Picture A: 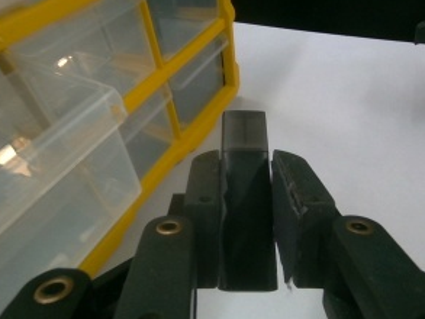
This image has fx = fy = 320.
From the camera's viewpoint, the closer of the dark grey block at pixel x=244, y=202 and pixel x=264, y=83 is the dark grey block at pixel x=244, y=202.
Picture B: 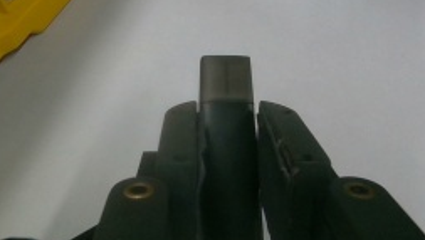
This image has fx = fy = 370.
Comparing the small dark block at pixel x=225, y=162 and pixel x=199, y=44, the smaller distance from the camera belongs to the small dark block at pixel x=225, y=162.
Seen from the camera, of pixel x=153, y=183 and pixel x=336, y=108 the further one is pixel x=336, y=108.
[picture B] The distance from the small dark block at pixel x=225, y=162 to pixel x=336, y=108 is 161 mm.
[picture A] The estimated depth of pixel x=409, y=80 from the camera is 445 mm.
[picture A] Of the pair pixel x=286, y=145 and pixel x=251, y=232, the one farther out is pixel x=286, y=145.
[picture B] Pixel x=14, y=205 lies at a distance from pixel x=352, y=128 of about 196 mm.
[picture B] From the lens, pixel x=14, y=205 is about 187 mm away.
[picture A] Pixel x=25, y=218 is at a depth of 149 mm.
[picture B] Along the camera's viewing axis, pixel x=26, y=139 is 208 mm out.
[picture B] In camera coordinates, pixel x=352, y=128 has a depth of 224 mm.
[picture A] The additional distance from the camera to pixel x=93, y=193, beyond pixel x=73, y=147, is 42 mm.
